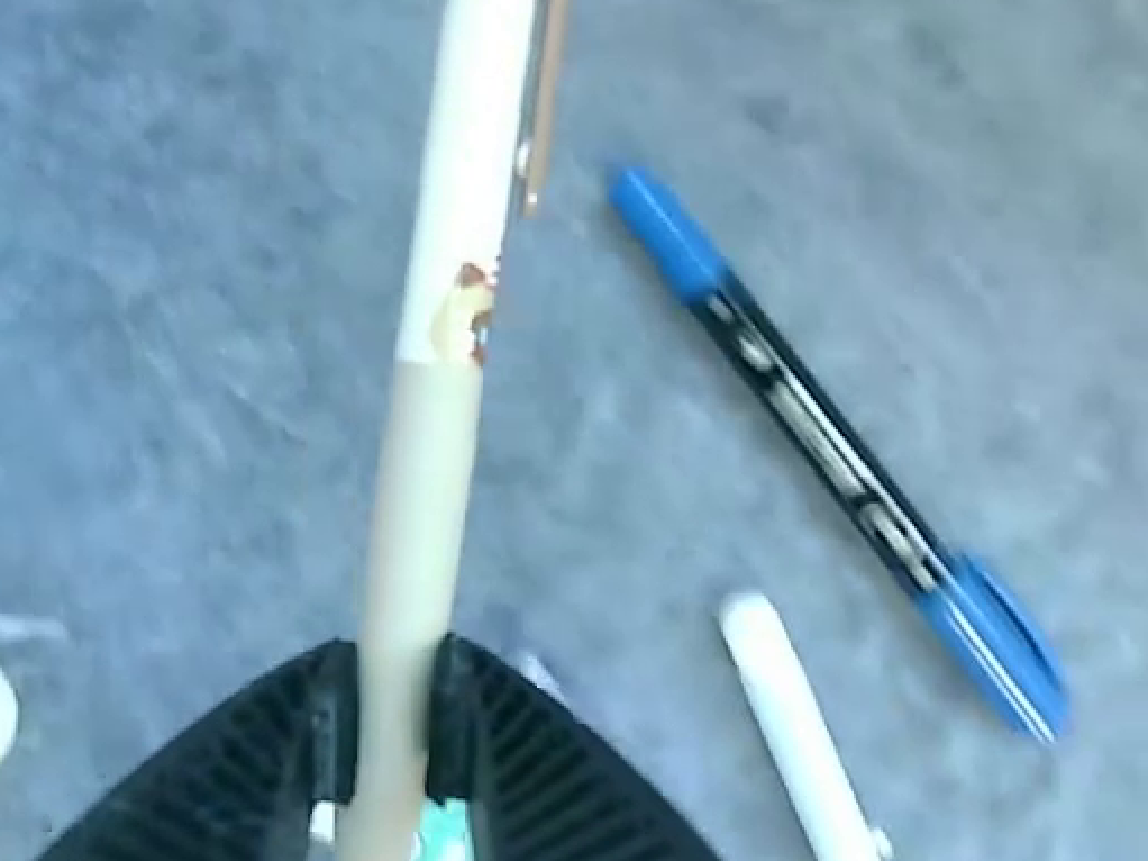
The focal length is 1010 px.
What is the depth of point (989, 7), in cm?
17.6
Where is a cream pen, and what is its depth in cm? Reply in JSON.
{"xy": [441, 340], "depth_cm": 11.7}
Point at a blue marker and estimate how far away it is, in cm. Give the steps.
Position in the image: (836, 461)
Edges: (631, 170), (1061, 729)
Size in pixels = √((1061 − 631)² + (729 − 170)²) = 705 px
True size ≈ 13.8 cm
Distance = focal length × true size ÷ size in pixels = 1010 × 13.8 ÷ 705 = 19.8 cm
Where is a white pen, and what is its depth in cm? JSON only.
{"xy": [814, 799], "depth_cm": 20.9}
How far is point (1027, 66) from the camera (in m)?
0.178
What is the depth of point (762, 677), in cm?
20.3
